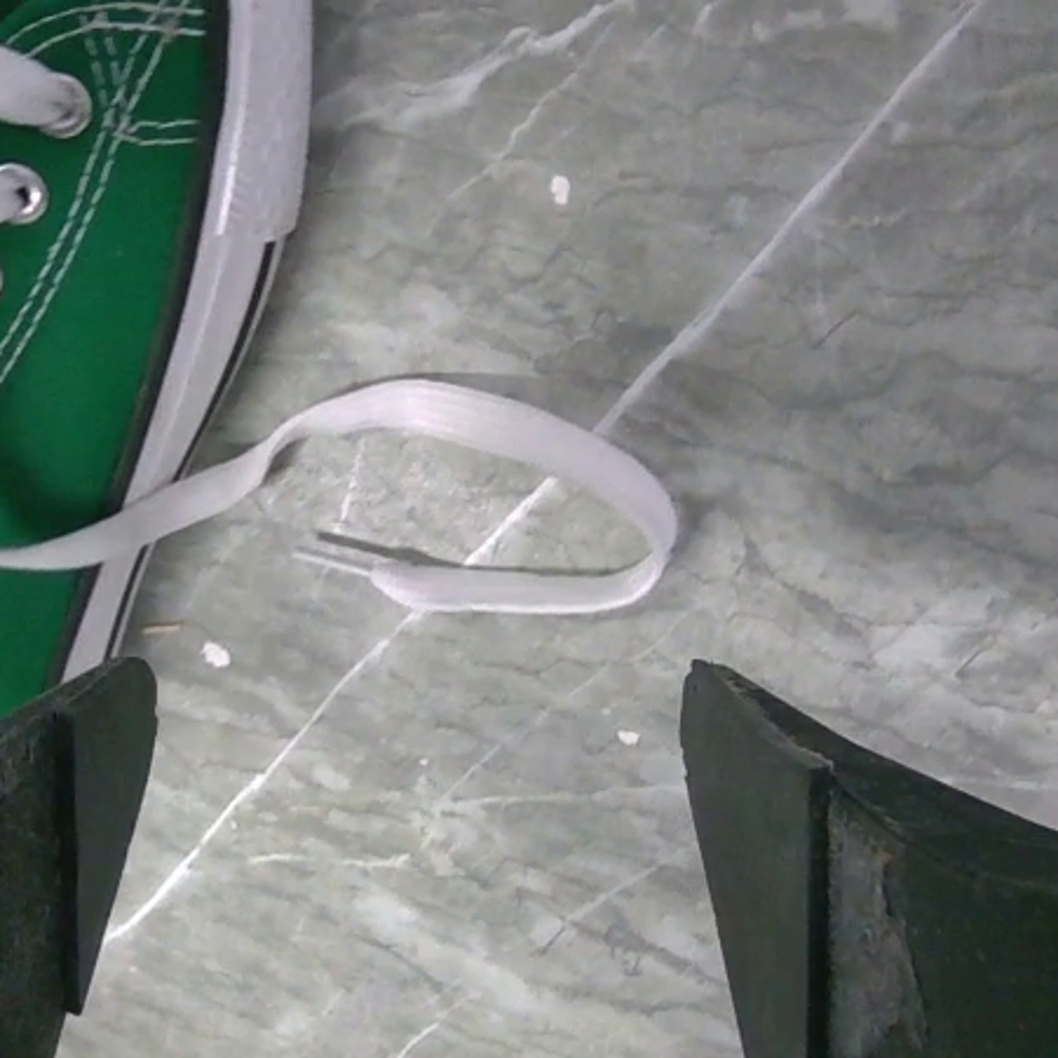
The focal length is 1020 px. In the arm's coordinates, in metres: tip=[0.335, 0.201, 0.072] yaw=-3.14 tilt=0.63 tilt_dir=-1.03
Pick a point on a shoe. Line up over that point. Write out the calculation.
Shoe: pixel (45, 163)
Spot straight below the gripper: (535, 555)
Gap right in the picture ≈ -0.071 m
Gap up in the picture ≈ 0.073 m
Picture right, in the arm's axes = (cos(yaw), sin(yaw)) = (cos(-3.14), sin(-3.14)) = (-1.000, -0.002)
Picture up, in the arm's axes = (-sin(yaw), cos(yaw)) = (0.002, -1.000)
Move = gap right · picture right + gap up · picture up = -0.071 · (-1.000, -0.002) + 0.073 · (0.002, -1.000) = (0.071, -0.073) m
New position = tip + move = (0.335, 0.201) + (0.071, -0.073) = (0.406, 0.128) m
Length of the move = √(0.071² + (-0.073)²) = 0.102 m
Lined up before moving (within 0.02 m)? 0.102 ≥ 0.02, so no
